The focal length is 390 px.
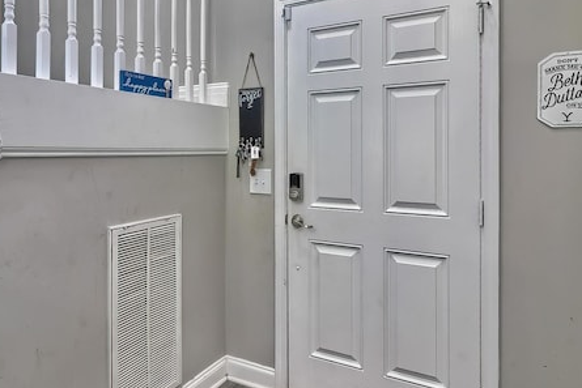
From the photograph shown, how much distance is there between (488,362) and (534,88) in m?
1.14

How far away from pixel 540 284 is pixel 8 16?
7.15 feet

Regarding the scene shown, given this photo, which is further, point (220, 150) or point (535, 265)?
point (220, 150)

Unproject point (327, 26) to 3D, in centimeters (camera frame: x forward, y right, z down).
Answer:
(190, 18, -83)

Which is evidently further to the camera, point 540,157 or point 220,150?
point 220,150

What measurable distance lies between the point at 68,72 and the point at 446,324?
1.88m

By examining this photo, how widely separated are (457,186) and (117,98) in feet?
4.84

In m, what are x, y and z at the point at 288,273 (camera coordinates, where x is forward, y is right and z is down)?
(2.11, -0.02, 0.42)

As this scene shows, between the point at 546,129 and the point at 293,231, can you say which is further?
the point at 293,231

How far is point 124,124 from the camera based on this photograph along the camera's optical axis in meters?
1.60

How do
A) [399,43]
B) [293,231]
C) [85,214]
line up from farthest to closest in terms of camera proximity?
[293,231]
[399,43]
[85,214]

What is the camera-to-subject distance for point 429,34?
1702 mm

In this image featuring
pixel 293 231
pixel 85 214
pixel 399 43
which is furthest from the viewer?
pixel 293 231

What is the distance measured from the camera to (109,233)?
1.57 m

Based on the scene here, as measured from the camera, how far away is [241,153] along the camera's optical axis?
7.13 feet

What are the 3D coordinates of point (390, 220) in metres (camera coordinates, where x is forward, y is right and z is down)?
(1.85, 0.46, 0.12)

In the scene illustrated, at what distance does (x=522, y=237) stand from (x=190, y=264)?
4.97 ft

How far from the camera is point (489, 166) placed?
5.41 feet

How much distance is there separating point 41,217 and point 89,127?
0.37 m

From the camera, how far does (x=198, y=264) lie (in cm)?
208

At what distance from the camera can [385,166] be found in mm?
1834

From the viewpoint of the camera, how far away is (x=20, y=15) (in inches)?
117

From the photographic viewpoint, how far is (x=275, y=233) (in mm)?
2125
